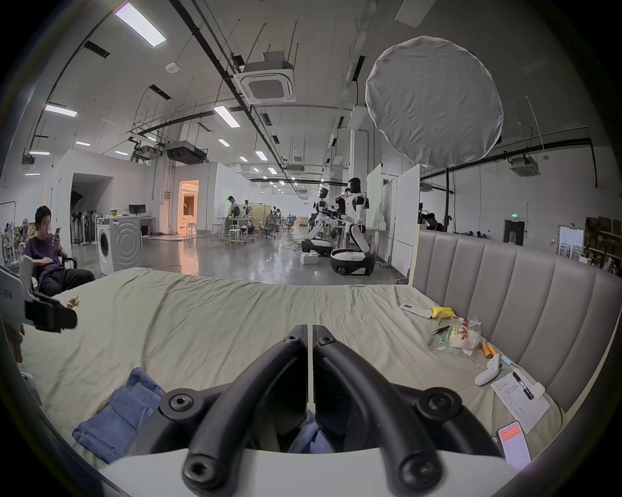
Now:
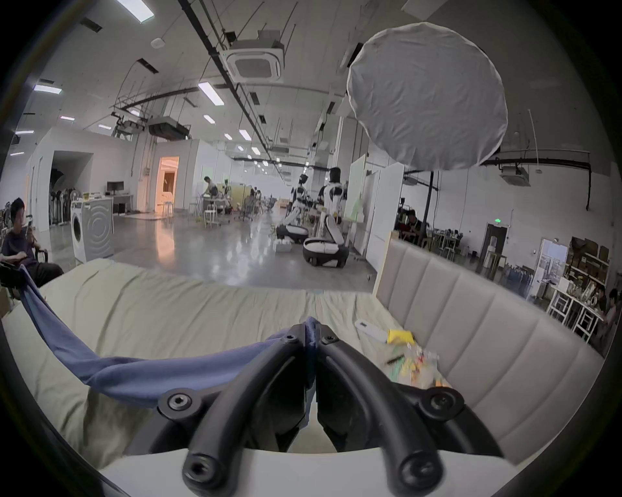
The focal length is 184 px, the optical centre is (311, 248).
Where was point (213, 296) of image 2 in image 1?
[263, 292]
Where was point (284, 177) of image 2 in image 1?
[301, 195]
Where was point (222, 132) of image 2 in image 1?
[237, 155]
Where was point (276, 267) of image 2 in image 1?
[306, 278]
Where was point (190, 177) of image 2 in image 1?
[211, 199]
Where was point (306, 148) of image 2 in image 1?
[320, 165]
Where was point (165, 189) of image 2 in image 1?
[185, 213]
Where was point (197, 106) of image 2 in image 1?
[211, 130]
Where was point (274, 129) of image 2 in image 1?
[288, 149]
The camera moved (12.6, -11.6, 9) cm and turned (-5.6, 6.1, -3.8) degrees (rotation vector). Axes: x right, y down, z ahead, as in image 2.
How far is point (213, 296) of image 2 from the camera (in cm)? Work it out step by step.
In image 1: (263, 292)
Lens distortion: too large to triangulate
Depth ≈ 81.4 cm
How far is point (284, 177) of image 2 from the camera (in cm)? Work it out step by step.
In image 1: (301, 195)
Lens distortion: small
Without the rotation = (301, 195) rotated by (5.6, -6.1, 3.8) degrees = (285, 173)
Shift in y = 173 − 177 = -4 px, too small to triangulate
Depth ≈ 693.3 cm
